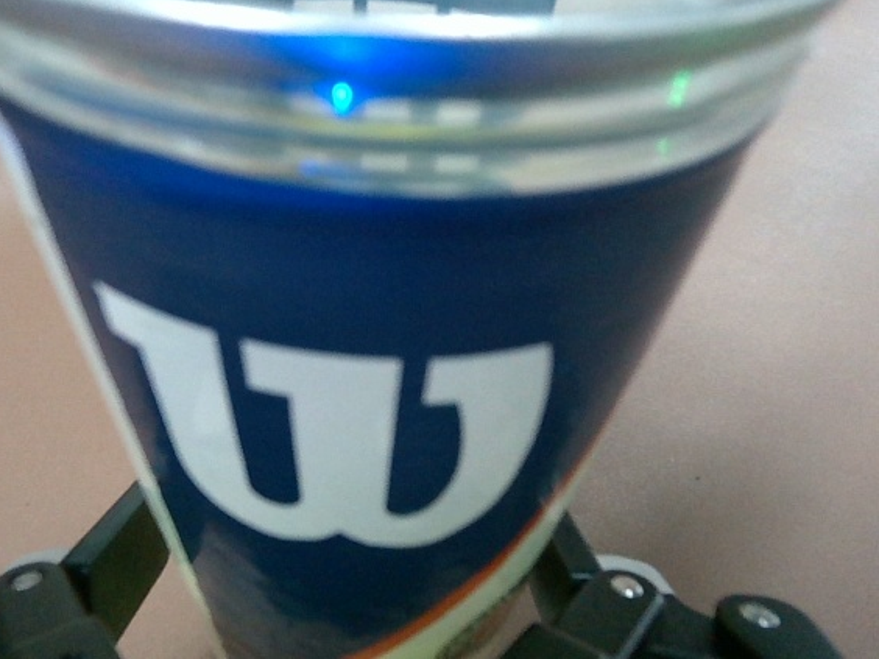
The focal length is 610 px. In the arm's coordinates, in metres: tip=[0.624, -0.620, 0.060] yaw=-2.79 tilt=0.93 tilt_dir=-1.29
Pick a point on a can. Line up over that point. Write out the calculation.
Can: pixel (348, 285)
Spot straight below the gripper: (347, 520)
Offset right in the picture ≈ -0.003 m
Offset up in the picture ≈ 0.029 m
Picture right, in the arm's axes = (cos(yaw), sin(yaw)) = (cos(-2.79), sin(-2.79)) = (-0.939, -0.344)
Picture up, in the arm's axes = (-sin(yaw), cos(yaw)) = (0.344, -0.939)
Move = offset right × picture right + offset up × picture up = -0.003 × (-0.939, -0.344) + 0.029 × (0.344, -0.939) = (0.013, -0.026) m
Goal = tip + move = (0.624, -0.620) + (0.013, -0.026) = (0.637, -0.646) m
Distance to move = √(0.013² + (-0.026)²) = 0.029 m
Already lined up (within 0.02 m)? 0.029 ≥ 0.02, so no
